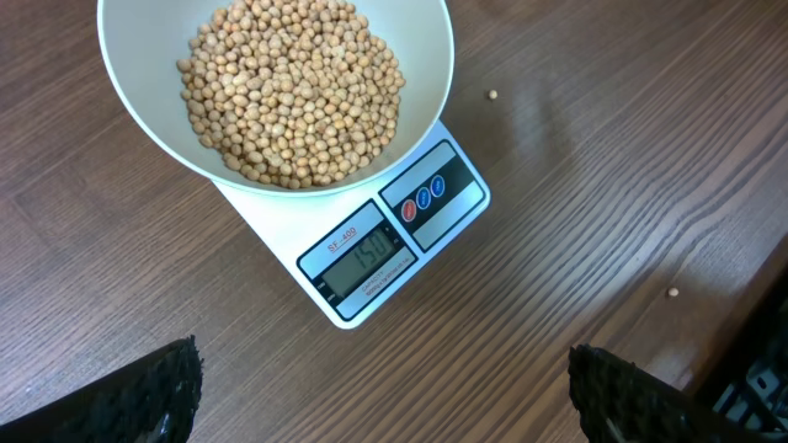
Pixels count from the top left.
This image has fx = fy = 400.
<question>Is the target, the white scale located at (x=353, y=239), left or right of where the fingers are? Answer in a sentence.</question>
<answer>To line up with the white scale located at (x=353, y=239), the gripper must shift left.</answer>
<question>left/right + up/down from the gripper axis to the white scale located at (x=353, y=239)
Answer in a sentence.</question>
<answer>The sideways and vertical offset from the gripper's axis to the white scale located at (x=353, y=239) is 2.8 cm left and 5.8 cm down.</answer>
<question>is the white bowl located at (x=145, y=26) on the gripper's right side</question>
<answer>no</answer>
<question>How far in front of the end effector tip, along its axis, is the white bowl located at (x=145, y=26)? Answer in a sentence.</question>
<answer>Ignoring sideways offset, the white bowl located at (x=145, y=26) is ahead of the fingertips along the tool axis by 15.2 cm.</answer>
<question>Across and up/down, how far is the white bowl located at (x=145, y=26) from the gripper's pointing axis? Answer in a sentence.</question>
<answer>The in-plane displacement from the gripper axis to the white bowl located at (x=145, y=26) amounts to 12.6 cm left and 7.3 cm up.</answer>
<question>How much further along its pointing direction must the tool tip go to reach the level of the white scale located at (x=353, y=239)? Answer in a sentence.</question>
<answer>The forward offset of the white scale located at (x=353, y=239) from the gripper's fingertips along the gripper's axis is 16.9 cm.</answer>
